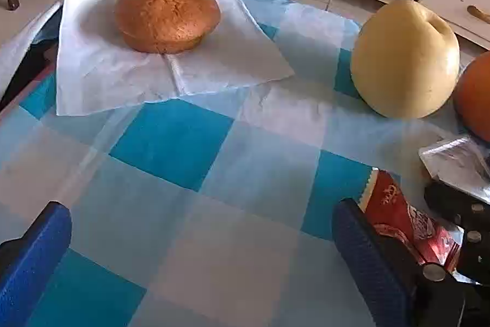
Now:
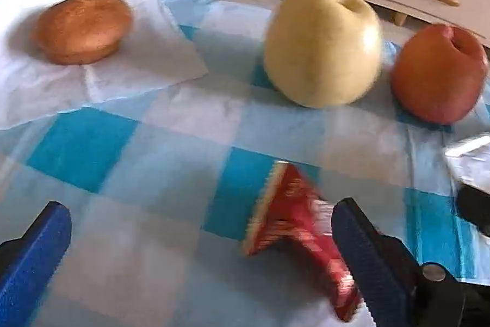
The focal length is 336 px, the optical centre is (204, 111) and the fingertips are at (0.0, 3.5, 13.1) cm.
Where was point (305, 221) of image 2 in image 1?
[402, 226]
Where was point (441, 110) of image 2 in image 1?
out of view
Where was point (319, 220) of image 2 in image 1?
[414, 225]
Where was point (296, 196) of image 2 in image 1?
[392, 202]
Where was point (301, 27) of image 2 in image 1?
[392, 42]
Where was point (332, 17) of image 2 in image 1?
[423, 35]
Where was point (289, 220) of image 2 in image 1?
[389, 225]
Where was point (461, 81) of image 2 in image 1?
out of view
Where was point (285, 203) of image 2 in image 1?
[383, 208]
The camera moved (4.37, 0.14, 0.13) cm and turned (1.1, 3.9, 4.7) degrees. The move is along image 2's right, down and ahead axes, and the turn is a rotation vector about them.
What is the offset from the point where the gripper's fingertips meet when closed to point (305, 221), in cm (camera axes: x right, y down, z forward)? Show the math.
Match in image 1: (402, 226)
Lens distortion: too large to triangulate
Depth: about 13.5 cm
Right of the camera: about 4.4 cm
Down from the camera: about 4.8 cm
From the fingertips = (right, down, depth) - fingertips = (4.4, 4.8, 13.5) - (0.0, 3.5, 13.1) = (4.4, 1.3, 0.4) cm
Would closing now pinch that exact spot? maybe
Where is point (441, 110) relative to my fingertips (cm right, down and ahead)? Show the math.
Match in image 1: out of view, so can't triangulate
Depth: about 19.3 cm
Right of the camera: about 16.7 cm
Down from the camera: about -0.1 cm
From the fingertips = (right, down, depth) - fingertips = (16.7, -0.1, 19.3) - (0.0, 3.5, 13.1) = (16.7, -3.6, 6.2) cm
Would closing now pinch that exact spot? no
